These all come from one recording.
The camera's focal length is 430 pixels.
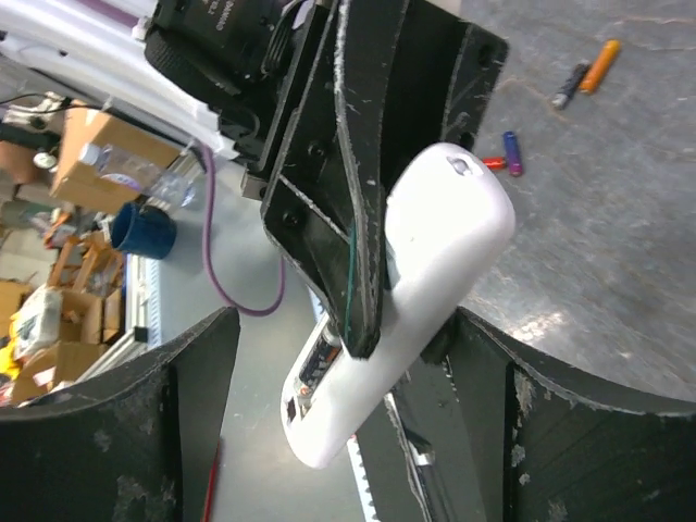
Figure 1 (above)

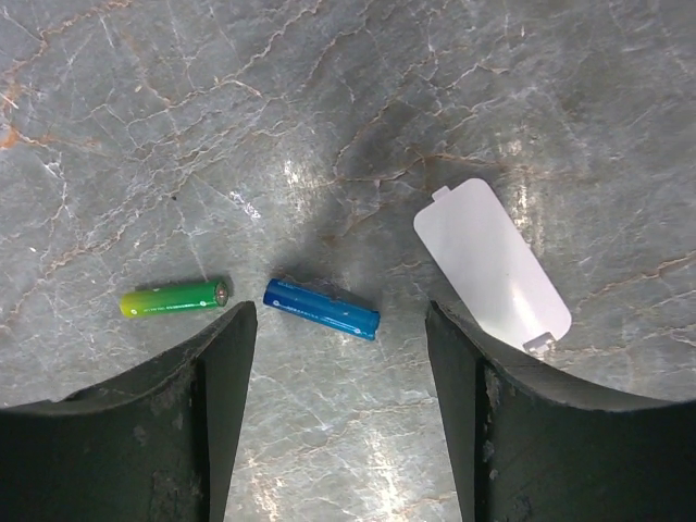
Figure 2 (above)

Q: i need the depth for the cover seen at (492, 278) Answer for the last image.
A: 14 centimeters
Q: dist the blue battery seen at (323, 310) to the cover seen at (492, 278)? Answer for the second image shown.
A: 6 centimeters
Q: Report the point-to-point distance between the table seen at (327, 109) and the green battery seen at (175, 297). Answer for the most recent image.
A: 9 centimeters
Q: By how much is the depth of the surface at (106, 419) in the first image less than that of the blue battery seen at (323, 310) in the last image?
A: 9 centimeters
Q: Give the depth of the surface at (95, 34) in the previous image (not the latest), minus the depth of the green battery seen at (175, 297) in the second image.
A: 12 centimeters
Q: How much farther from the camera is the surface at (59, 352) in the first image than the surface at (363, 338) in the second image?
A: 200 centimeters
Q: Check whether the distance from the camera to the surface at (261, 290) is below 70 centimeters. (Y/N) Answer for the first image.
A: Y
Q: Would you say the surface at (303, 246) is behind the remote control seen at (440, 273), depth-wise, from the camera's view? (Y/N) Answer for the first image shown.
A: Y
